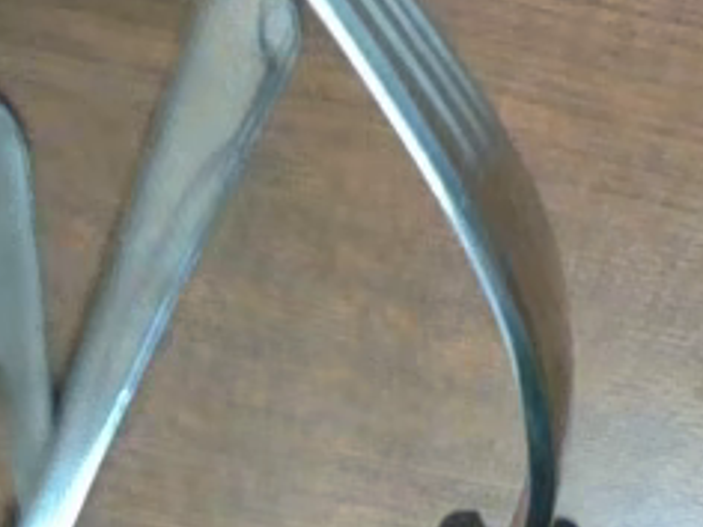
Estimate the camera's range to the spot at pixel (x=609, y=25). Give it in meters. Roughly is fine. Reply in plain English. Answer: The distance between the lens and the spot at pixel (x=609, y=25) is 0.16 m.
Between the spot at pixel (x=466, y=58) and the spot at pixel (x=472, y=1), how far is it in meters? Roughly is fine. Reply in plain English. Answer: The spot at pixel (x=472, y=1) and the spot at pixel (x=466, y=58) sit about 0.01 m from each other.
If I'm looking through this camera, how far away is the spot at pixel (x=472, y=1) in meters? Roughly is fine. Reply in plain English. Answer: The range from the camera to the spot at pixel (x=472, y=1) is 0.17 m.
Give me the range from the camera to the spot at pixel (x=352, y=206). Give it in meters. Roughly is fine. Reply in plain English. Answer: The spot at pixel (x=352, y=206) appears at a camera distance of 0.17 m.
